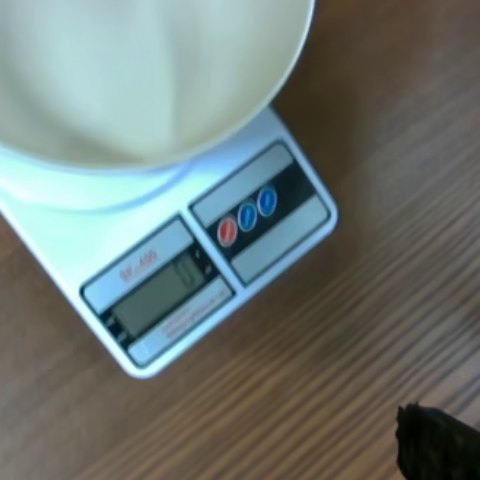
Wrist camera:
Q1. What's the left-right separation from the fingertips to the display? Tell me briefly.
A1. That's 0.7 centimeters left.

Q2. quick check: the small white scale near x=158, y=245 left or right of the tool tip
Tell me briefly.
A2. Confirmed: left.

Q3. Still short of the small white scale after the jaws advance 8 centimeters straight ahead?
A3. Yep

